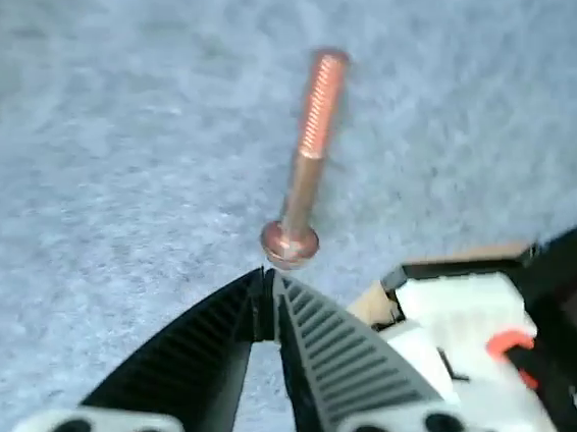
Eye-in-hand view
(1) Camera-wise, the surface at (416, 297) or the copper bolt @ (305, 163), which is closer? Format: JSON
Solution: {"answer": "copper bolt @ (305, 163)"}
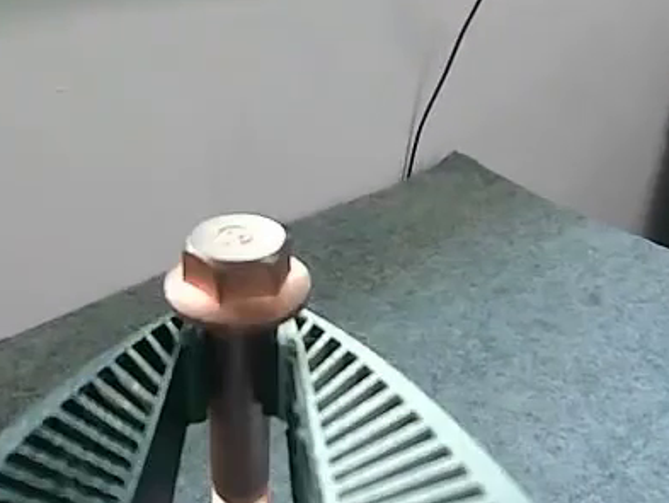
(2) Camera-wise, the bolt @ (235, 456) or the surface at (288, 169), which is closer? Format: JSON
Solution: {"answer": "bolt @ (235, 456)"}
